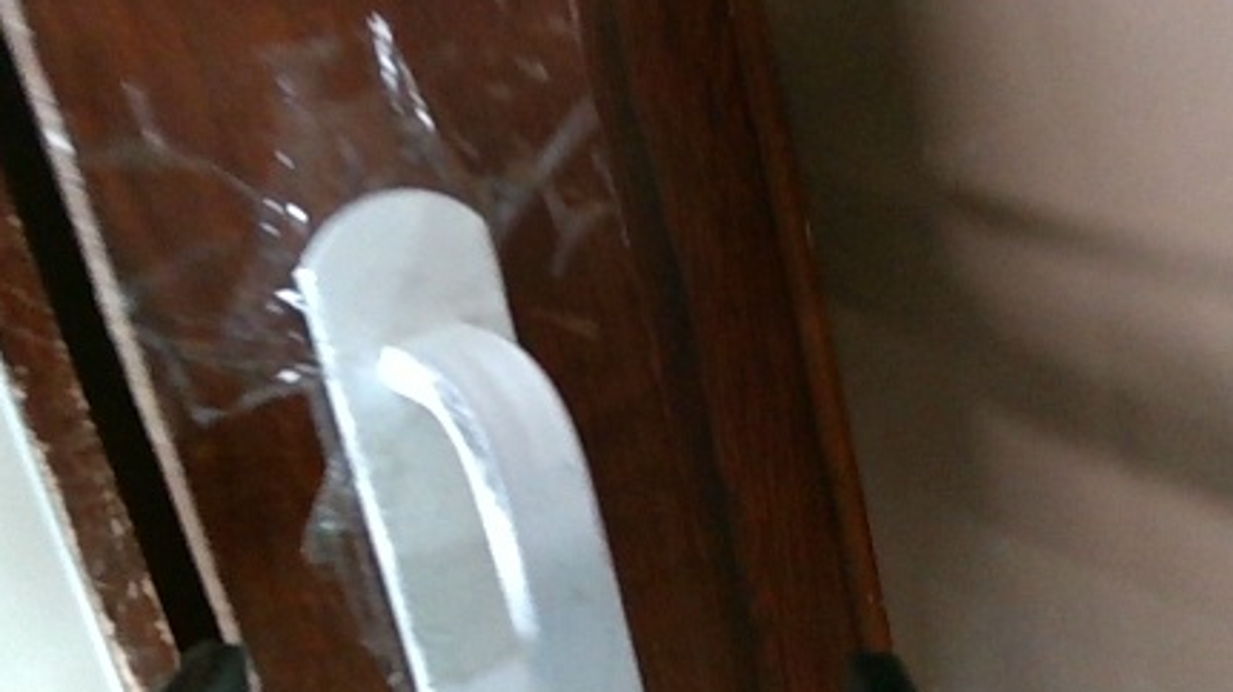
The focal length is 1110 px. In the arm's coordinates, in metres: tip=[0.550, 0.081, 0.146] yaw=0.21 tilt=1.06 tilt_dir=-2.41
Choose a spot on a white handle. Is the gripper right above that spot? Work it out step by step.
White handle: pixel (459, 441)
Spot straight below the gripper: (536, 618)
Gap right in the image ≈ -0.019 m
Gap up in the image ≈ 0.022 m
Image right, in the arm's axes = (cos(yaw), sin(yaw)) = (cos(0.21), sin(0.21)) = (0.978, 0.208)
Image up, in the arm's axes = (-sin(yaw), cos(yaw)) = (-0.208, 0.978)
Move = gap right * image right + gap up * image up = -0.019 * (0.978, 0.208) + 0.022 * (-0.208, 0.978) = (-0.023, 0.018) m
New position = tip + move = (0.550, 0.081) + (-0.023, 0.018) = (0.527, 0.099) m
Length of the move = sqrt((-0.023)^2 + 0.018^2) = 0.029 m
Lined up (within 0.02 m)? 0.029 >= 0.02, so no
